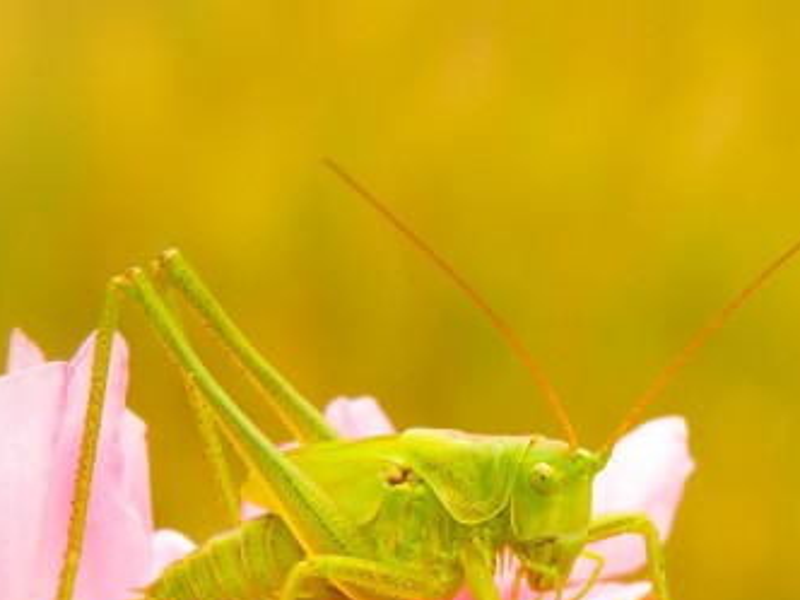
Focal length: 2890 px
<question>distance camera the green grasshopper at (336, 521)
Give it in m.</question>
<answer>I'd estimate 0.189 metres.</answer>
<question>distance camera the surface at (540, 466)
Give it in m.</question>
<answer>I'd estimate 0.191 metres.</answer>
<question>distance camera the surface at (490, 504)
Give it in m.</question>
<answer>I'd estimate 0.191 metres.</answer>
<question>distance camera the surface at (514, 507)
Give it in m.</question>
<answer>I'd estimate 0.190 metres.</answer>
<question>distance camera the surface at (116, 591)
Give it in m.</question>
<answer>I'd estimate 0.197 metres.</answer>
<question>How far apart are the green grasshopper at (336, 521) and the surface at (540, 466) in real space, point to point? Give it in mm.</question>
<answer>Approximately 14 millimetres.</answer>
